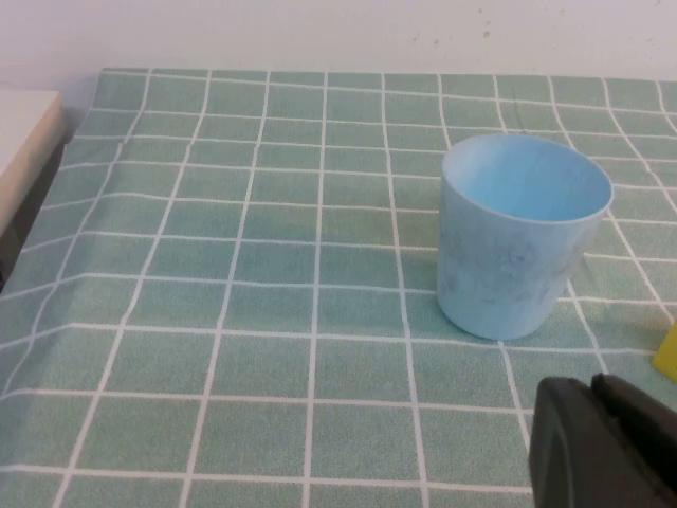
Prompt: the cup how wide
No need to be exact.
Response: About 3 inches.

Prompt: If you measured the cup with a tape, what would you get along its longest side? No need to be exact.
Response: About 4 inches.

